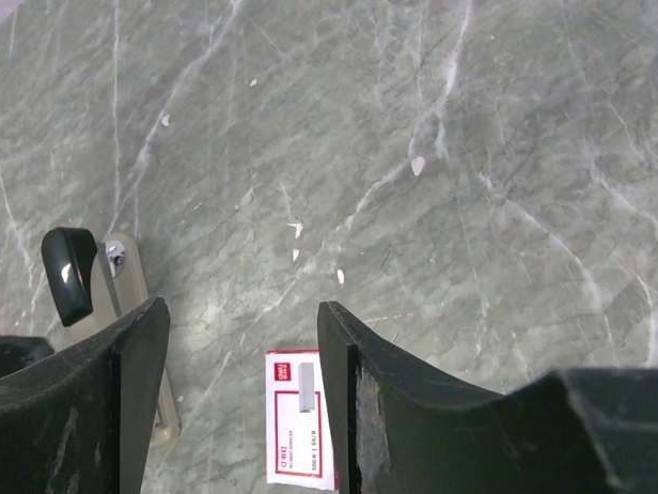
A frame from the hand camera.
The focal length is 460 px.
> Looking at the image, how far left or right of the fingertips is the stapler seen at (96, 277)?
10.1 cm left
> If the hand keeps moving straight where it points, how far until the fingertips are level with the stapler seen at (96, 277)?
10.0 cm
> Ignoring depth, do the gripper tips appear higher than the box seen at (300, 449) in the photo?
yes
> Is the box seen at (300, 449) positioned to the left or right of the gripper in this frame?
right
